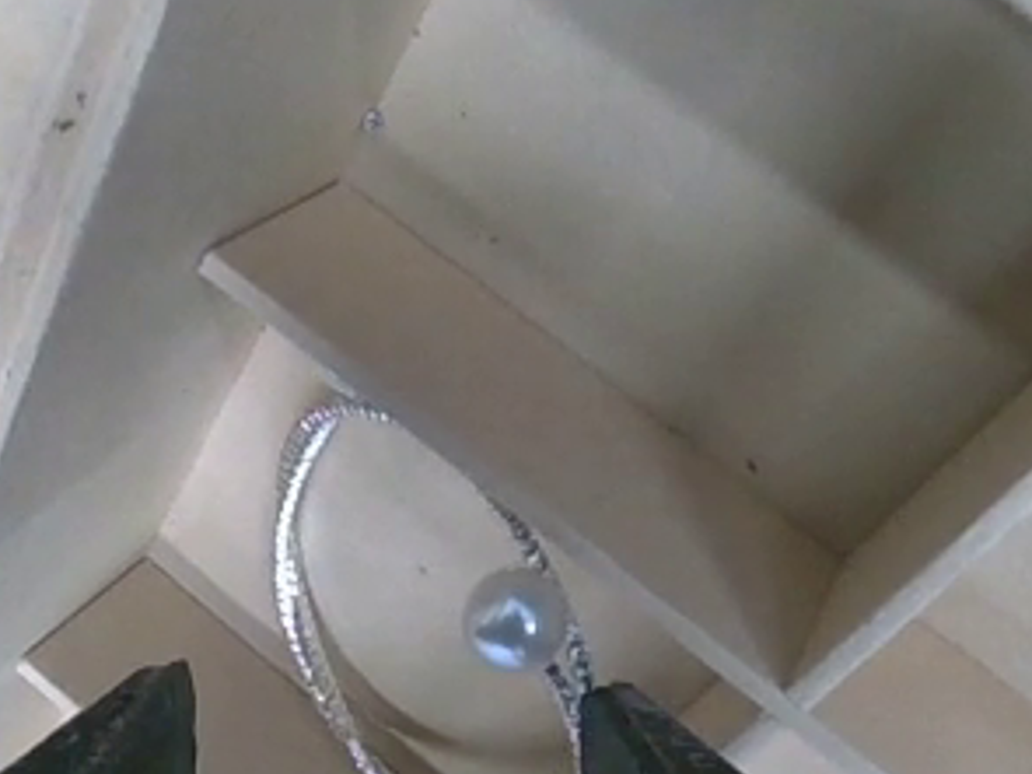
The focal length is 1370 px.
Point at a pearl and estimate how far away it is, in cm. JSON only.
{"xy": [516, 611], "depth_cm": 18.7}
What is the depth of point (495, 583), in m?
0.189
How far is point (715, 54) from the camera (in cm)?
14.5
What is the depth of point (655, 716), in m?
0.124
